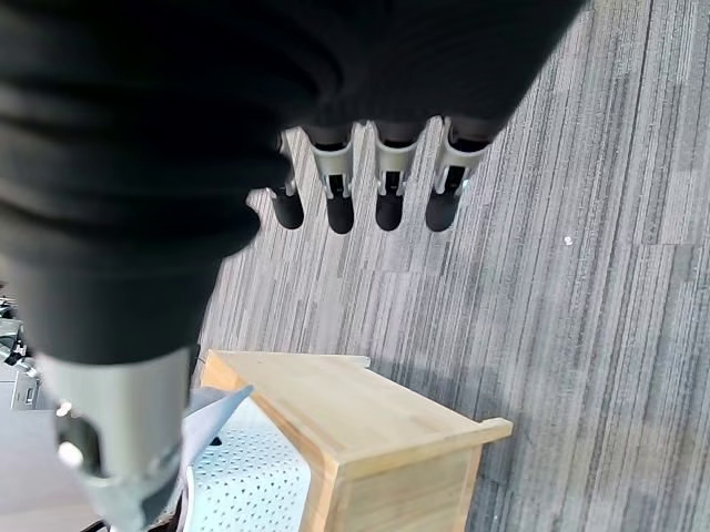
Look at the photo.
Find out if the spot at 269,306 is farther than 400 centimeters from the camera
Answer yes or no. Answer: No.
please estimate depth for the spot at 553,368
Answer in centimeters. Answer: About 67.5 centimeters.
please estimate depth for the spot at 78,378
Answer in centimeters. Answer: About 8.7 centimeters.
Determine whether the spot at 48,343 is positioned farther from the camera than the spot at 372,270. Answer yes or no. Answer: No.
